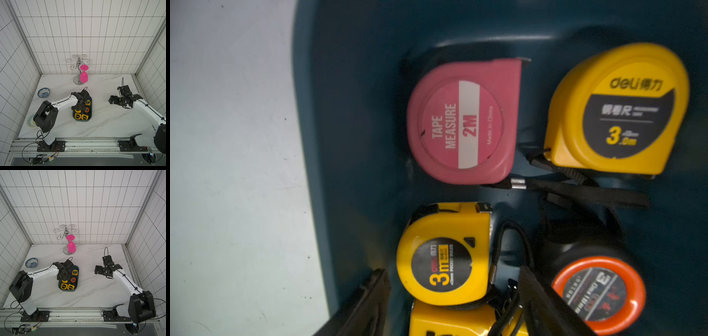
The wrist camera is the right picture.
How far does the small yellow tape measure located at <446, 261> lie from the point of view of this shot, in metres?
Approximately 0.101 metres.
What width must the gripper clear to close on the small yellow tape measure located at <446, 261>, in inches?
Just about 2.0 inches.
